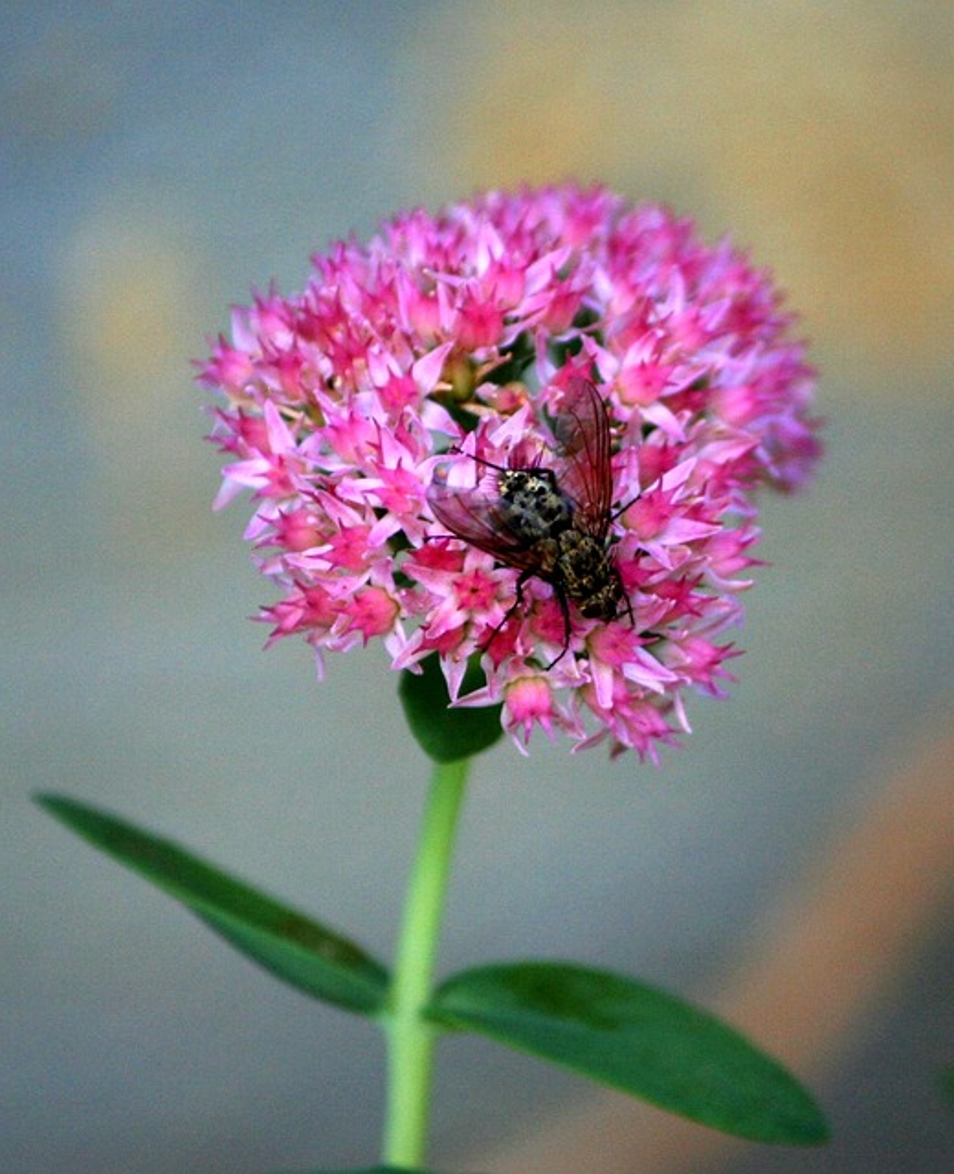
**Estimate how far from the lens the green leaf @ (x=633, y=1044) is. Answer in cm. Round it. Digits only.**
16

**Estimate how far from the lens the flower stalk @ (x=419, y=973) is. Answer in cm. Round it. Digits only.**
17

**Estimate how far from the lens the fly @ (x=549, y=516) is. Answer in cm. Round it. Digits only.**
14

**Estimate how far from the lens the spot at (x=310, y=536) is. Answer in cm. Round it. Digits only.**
15

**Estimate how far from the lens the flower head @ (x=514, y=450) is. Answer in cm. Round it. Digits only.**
15

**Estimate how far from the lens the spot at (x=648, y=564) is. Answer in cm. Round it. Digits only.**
15

